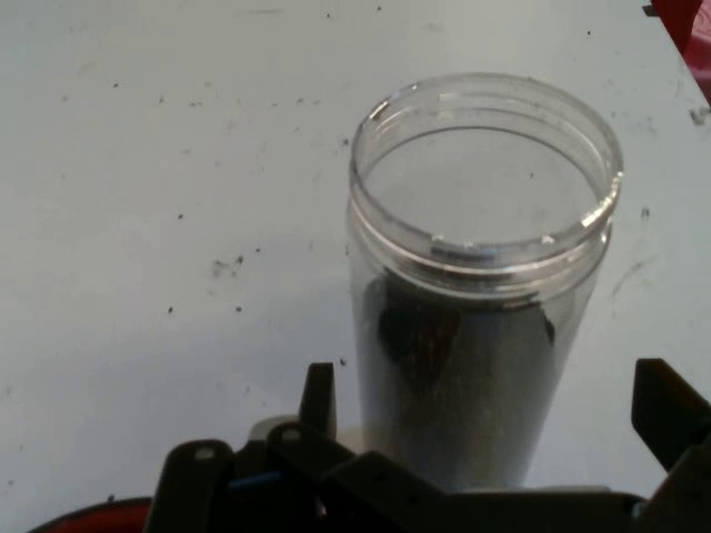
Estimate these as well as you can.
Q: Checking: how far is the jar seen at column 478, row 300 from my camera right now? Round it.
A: Roughly 0.15 meters from the viewpoint.
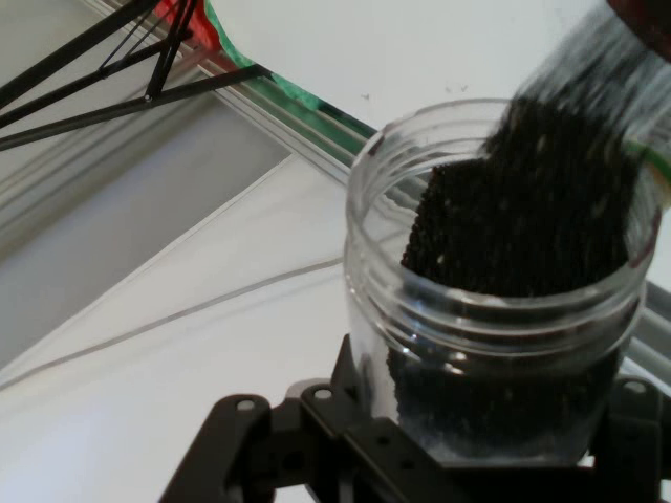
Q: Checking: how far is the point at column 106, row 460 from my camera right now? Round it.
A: Roughly 0.72 meters from the viewpoint.
